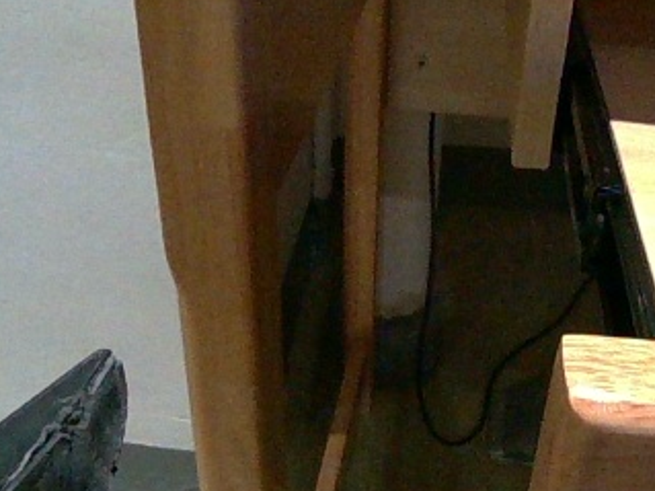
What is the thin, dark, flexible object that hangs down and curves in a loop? A black cable
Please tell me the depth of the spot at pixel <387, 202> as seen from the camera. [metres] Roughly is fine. 0.94 meters
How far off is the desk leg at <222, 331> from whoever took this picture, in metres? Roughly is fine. 0.37 meters
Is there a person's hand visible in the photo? No, there is no hand visible in the photo.
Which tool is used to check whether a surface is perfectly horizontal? A spirit level
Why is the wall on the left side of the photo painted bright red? The wall on the left is not bright red; it is a pale bluish grey.
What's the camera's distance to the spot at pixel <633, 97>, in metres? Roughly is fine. 0.27 meters
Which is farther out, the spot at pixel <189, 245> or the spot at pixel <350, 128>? The spot at pixel <350, 128>
